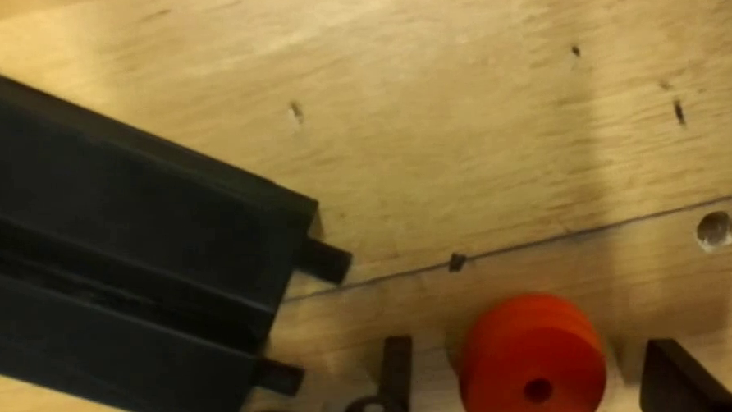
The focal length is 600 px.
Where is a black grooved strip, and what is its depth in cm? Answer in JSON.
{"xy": [81, 230], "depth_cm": 13.4}
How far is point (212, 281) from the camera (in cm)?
14.0
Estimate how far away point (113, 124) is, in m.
0.131
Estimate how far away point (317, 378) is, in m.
0.164
